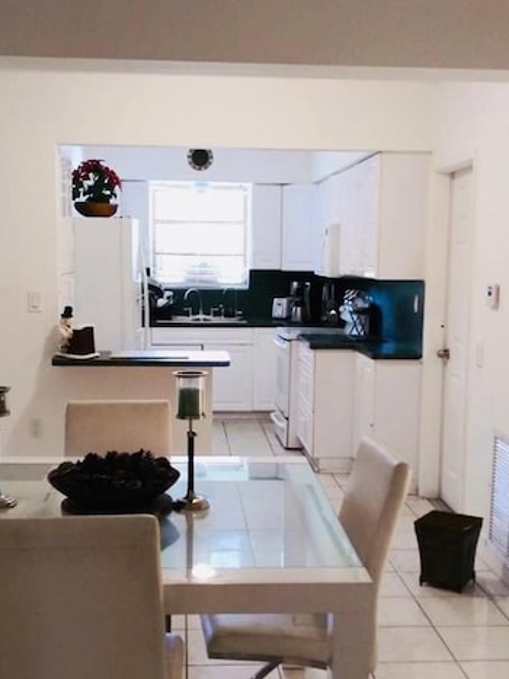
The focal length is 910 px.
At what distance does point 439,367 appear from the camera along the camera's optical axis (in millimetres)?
5368

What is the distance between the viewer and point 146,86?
16.7ft

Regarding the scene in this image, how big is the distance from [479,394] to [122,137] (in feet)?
7.84

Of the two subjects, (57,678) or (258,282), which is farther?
(258,282)

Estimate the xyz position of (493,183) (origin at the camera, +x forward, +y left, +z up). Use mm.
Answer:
(4358, -1137, 738)

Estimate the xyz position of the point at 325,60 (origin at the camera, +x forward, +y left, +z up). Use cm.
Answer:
(314, -24, 95)

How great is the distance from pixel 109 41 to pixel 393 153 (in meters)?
2.67

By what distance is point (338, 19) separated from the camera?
3.13 metres

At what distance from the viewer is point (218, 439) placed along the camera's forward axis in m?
6.96

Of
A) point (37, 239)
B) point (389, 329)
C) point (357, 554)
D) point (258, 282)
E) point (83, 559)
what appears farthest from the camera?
point (258, 282)

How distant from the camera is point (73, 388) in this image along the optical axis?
520cm

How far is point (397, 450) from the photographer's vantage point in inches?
215

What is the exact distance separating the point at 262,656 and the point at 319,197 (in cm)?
571

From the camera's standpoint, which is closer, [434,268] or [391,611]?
[391,611]

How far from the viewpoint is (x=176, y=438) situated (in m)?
5.26

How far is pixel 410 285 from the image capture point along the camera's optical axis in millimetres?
5817

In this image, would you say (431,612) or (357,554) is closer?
(357,554)

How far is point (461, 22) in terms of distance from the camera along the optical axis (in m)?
3.16

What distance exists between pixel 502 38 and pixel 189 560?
2114 millimetres

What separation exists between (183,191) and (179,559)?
645 centimetres

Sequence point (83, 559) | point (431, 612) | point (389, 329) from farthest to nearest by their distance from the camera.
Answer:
point (389, 329)
point (431, 612)
point (83, 559)

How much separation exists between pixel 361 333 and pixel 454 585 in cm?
281

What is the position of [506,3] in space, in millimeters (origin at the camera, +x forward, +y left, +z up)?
(3163, -864, 1149)
